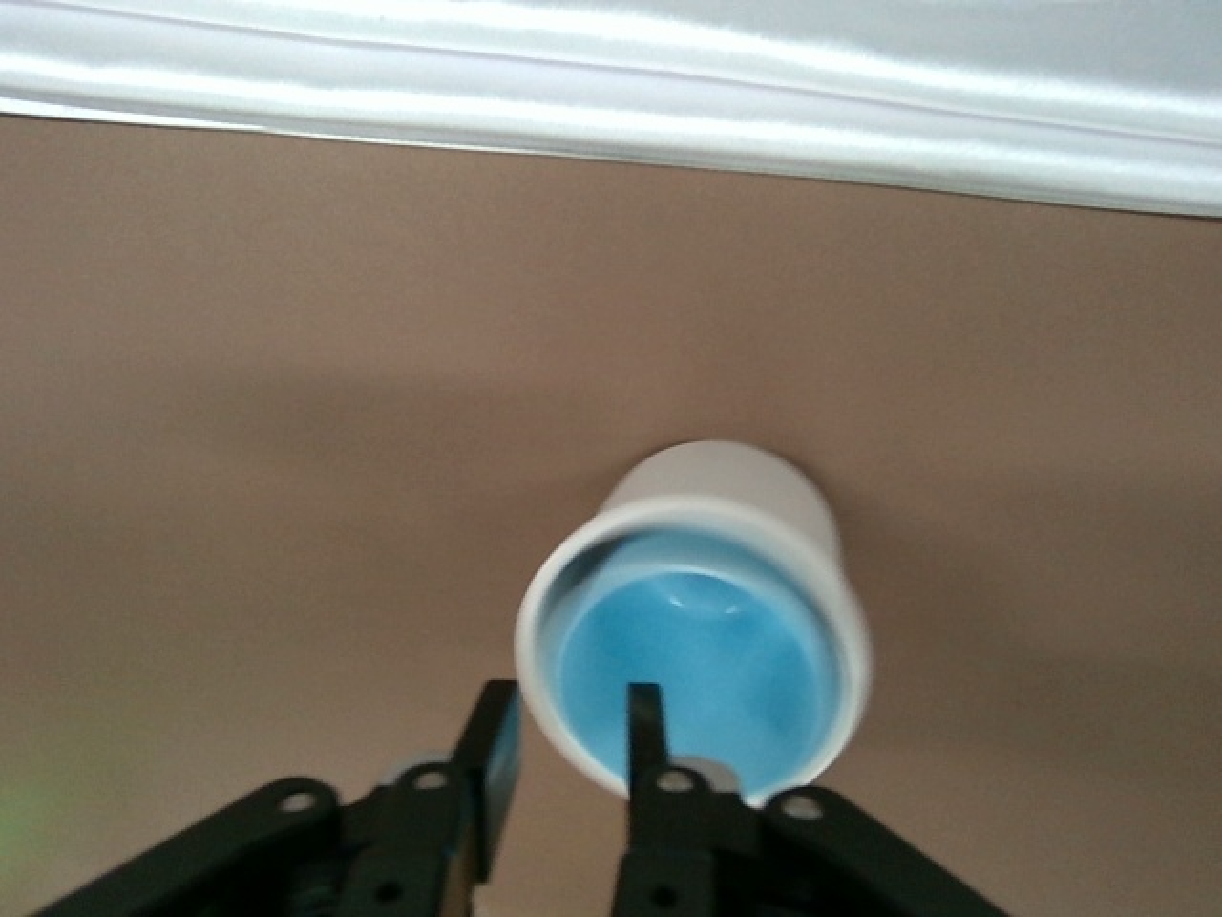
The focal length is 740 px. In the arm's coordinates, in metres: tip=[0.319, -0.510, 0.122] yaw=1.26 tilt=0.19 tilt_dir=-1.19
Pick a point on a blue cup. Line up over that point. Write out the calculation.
Blue cup: pixel (707, 652)
Where the gripper would land: (604, 654)
Gap right in the picture: about 0.028 m
Gap up in the picture: about -0.003 m
Picture right, in the arm's axes = (cos(yaw), sin(yaw)) = (cos(1.26), sin(1.26)) = (0.306, 0.952)
Picture up, in the arm's axes = (-sin(yaw), cos(yaw)) = (-0.952, 0.306)
Move = gap right * picture right + gap up * picture up = 0.028 * (0.306, 0.952) + (-0.003) * (-0.952, 0.306) = (0.011, 0.026) m
Target = tip + move = (0.319, -0.510) + (0.011, 0.026) = (0.330, -0.484) m
Length of the move = sqrt(0.011^2 + 0.026^2) = 0.028 m
Lined up to begin with (within 0.02 m)? 0.028 >= 0.02, so no
